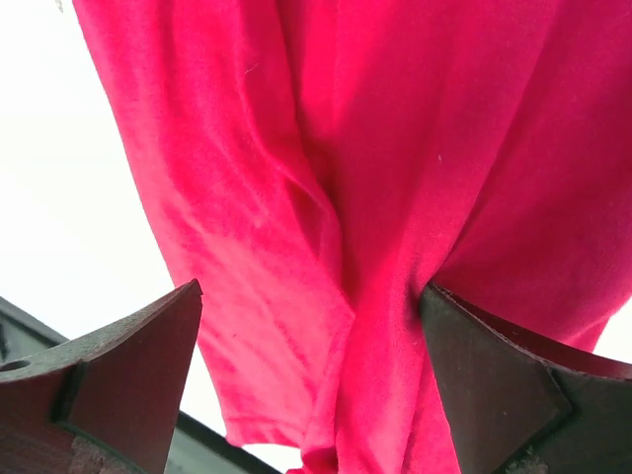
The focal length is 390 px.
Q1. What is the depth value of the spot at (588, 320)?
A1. 128 millimetres

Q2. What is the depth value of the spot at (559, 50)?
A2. 101 millimetres

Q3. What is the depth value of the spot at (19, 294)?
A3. 304 millimetres

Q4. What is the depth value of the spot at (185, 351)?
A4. 130 millimetres

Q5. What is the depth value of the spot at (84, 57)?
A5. 155 millimetres

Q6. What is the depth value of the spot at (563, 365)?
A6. 71 millimetres

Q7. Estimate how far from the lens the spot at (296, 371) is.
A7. 204 millimetres

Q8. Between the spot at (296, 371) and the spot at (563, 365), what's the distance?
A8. 152 millimetres

